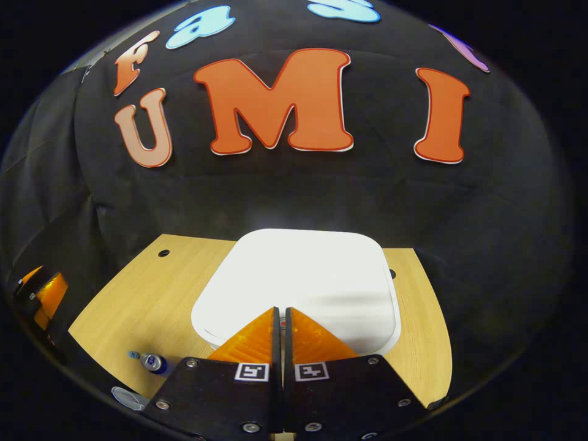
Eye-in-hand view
What is the depth value of the surface at x=151, y=228? Answer in a sentence.
I'd say 27.1 inches.
From the camera, how far is the surface at x=440, y=200? Answer in a sentence.
It's 16.8 inches away.
Calculate the distance from the surface at x=197, y=93 to the surface at x=175, y=139. Answer in a sentence.
It's about 6.7 inches.
Depth reading at the surface at x=175, y=139? Tell me briefly.
Roughly 17.4 inches.
How much distance separates the camera from the surface at x=197, y=93? Tell me briefly.
Estimated at 13.8 inches.
Can you tell me which is farther away, the surface at x=255, y=193 or the surface at x=342, y=95? Answer in a sentence.
The surface at x=255, y=193 is further.
